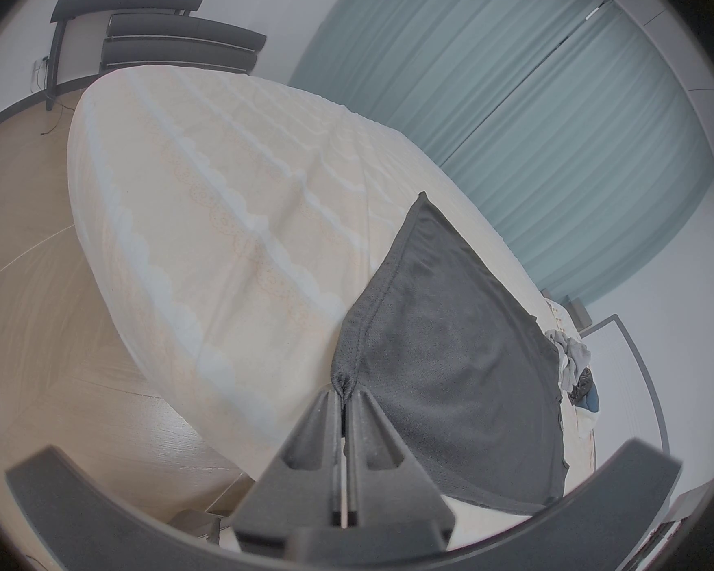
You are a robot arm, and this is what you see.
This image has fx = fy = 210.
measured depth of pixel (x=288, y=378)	10 cm
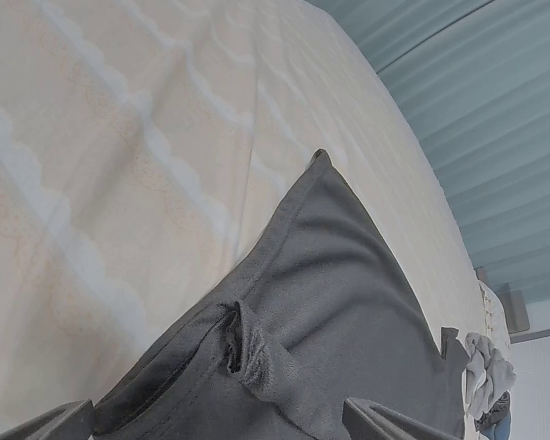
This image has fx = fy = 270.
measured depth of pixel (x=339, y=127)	39 cm
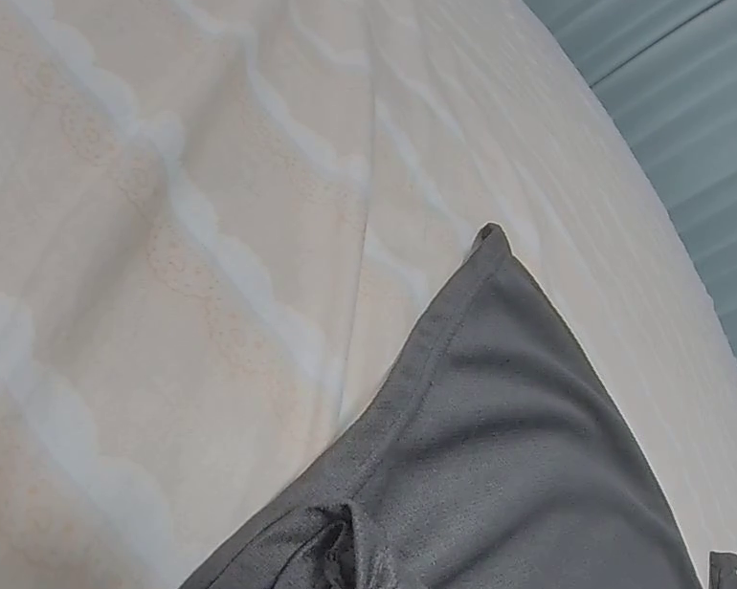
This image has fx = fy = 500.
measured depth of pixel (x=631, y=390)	38 cm
